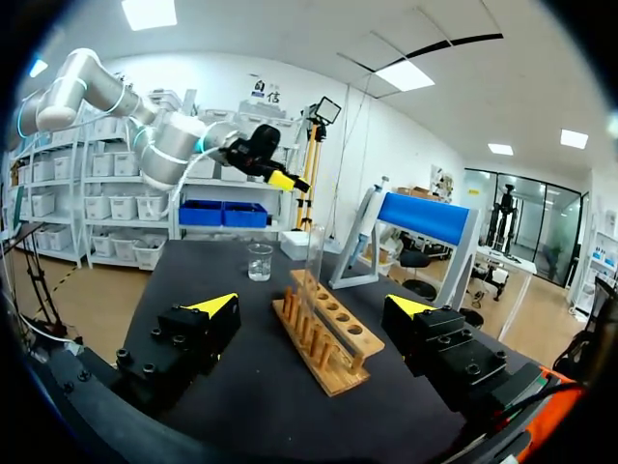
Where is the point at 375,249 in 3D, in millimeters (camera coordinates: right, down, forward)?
(176, 68, 557)

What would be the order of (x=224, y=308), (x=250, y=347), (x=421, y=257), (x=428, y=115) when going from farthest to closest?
(x=428, y=115)
(x=421, y=257)
(x=250, y=347)
(x=224, y=308)

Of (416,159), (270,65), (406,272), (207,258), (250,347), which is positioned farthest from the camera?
(416,159)

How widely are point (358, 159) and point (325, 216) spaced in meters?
0.997

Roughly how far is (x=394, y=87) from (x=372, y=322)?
3.105 m

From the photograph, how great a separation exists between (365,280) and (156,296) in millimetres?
549

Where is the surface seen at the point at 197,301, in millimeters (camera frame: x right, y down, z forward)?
(-248, 162, 366)

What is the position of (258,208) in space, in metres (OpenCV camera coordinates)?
(-0.596, -0.191, 2.164)

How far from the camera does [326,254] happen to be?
0.768 m

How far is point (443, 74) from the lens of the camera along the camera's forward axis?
156.0 cm

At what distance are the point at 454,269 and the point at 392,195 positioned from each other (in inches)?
8.78

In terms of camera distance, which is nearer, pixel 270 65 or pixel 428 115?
pixel 270 65

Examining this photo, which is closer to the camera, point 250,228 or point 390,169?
point 250,228

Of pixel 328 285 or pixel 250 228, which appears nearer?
pixel 328 285

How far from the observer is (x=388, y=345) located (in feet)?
1.021

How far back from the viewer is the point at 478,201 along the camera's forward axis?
4.322 metres

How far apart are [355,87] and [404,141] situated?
1.372 meters

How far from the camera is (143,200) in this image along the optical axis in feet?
4.559

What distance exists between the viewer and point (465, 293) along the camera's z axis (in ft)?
6.725

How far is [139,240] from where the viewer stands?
4.842 ft

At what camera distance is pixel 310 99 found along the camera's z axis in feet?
7.731

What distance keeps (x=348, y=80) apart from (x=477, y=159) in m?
4.611

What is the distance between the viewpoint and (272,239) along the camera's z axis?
2450 mm
